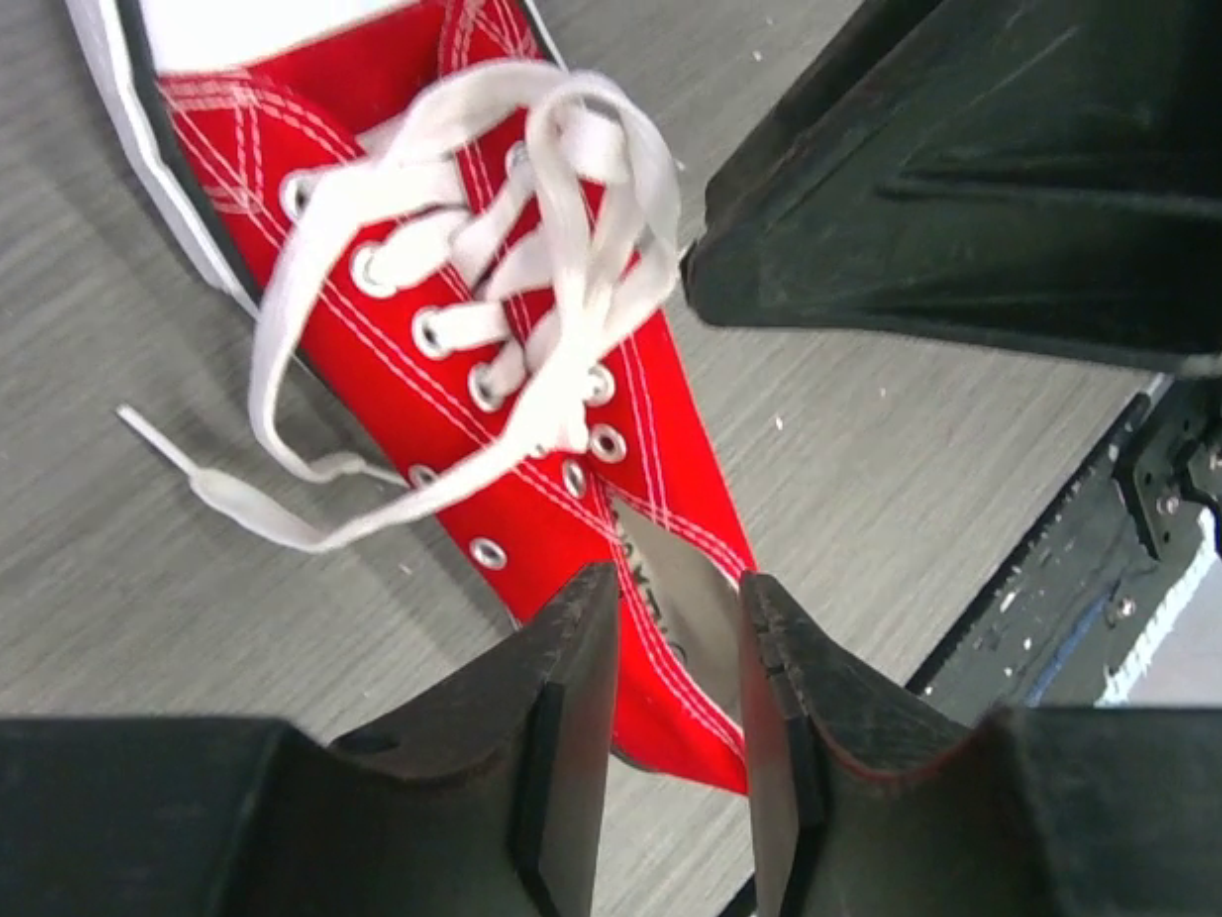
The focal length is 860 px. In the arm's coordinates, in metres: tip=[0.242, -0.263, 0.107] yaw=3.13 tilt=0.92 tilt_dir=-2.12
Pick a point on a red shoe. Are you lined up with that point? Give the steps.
Red shoe: pixel (323, 147)
Going straight down, the gripper lands at: (550, 539)
Offset right in the image ≈ -0.044 m
Offset up in the image ≈ 0.076 m
Image right, in the arm's axes = (cos(yaw), sin(yaw)) = (cos(3.13), sin(3.13)) = (-1.000, 0.012)
Image up, in the arm's axes = (-sin(yaw), cos(yaw)) = (-0.012, -1.000)
Move = offset right × image right + offset up × image up = -0.044 × (-1.000, 0.012) + 0.076 × (-0.012, -1.000) = (0.043, -0.077) m
Goal = tip + move = (0.242, -0.263) + (0.043, -0.077) = (0.285, -0.340) m
Length of the move = √(0.043² + (-0.077)²) = 0.088 m
Lined up (within 0.02 m)? 0.088 ≥ 0.02, so no
